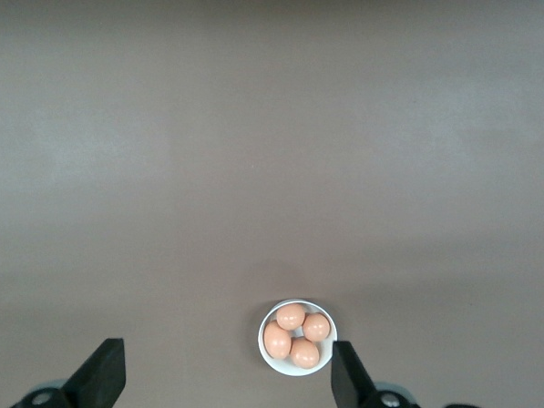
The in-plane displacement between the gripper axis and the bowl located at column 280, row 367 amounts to 53 millimetres to the right and 206 millimetres down.
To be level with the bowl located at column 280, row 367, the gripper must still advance 348 millimetres.
